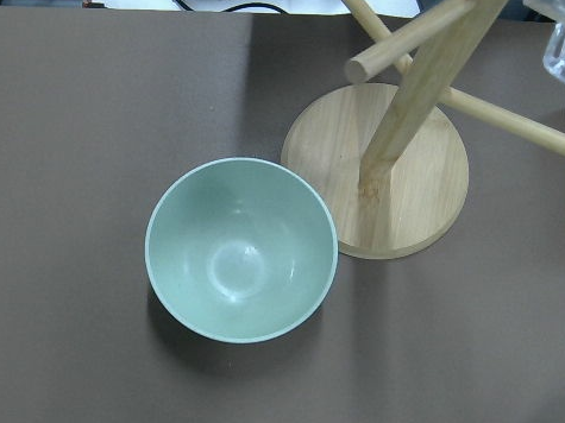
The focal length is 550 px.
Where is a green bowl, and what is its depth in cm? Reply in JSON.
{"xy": [242, 244], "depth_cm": 43.1}
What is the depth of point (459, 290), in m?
0.427
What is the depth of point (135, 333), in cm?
42.8
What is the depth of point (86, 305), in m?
0.435
